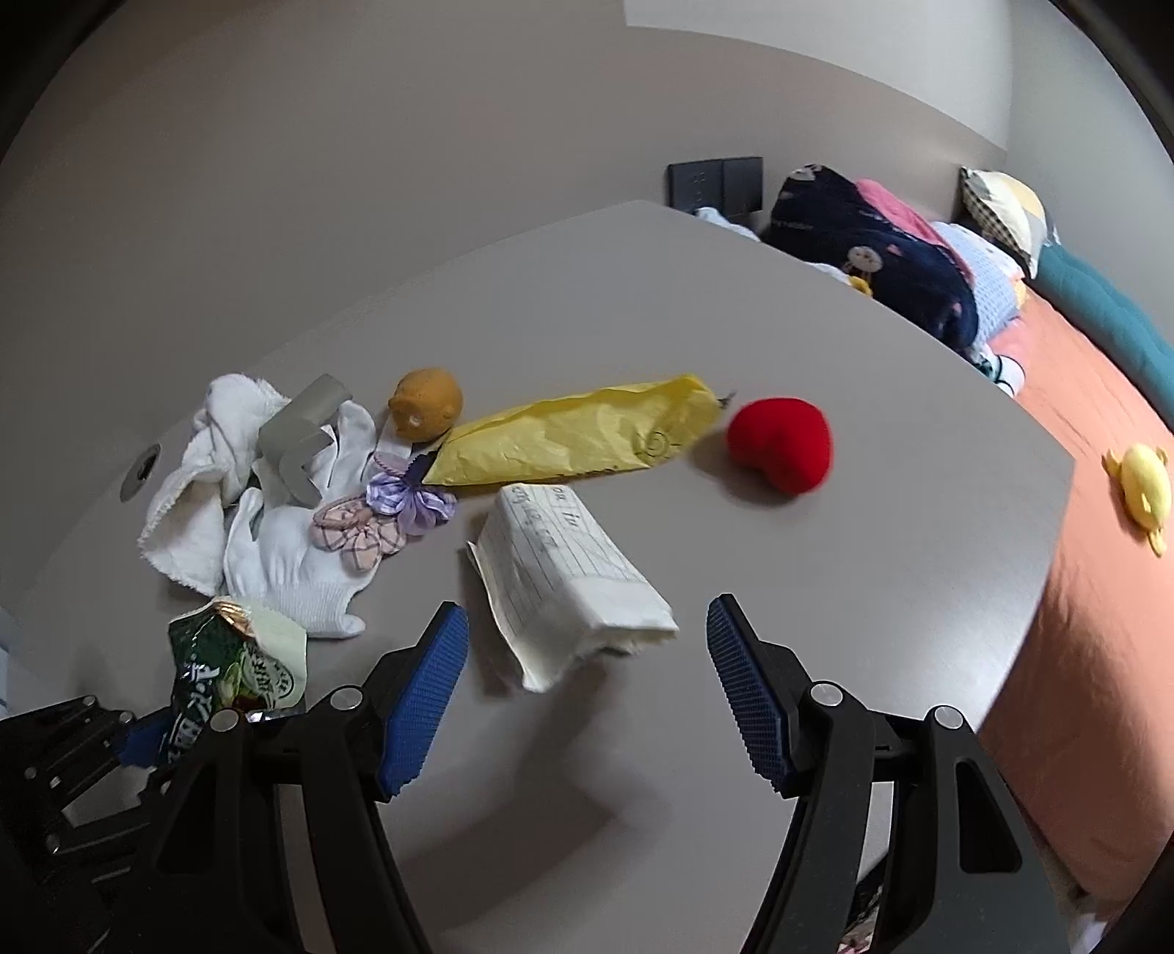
(1) If the arm must stay on the far side of the brown ball at 426,404 from the red plush at 782,445, which side of the brown ball at 426,404 should it be on, right or left?
Solution: left
(2) To slide the red plush at 782,445 away from the centre of the photo, which side of it should you push on, right or left?
Solution: left
(3) In a y-up frame laid over the photo, is the y component of the offset vector from the white glove at 294,558 toward the brown ball at 426,404 negative or positive?
Solution: positive
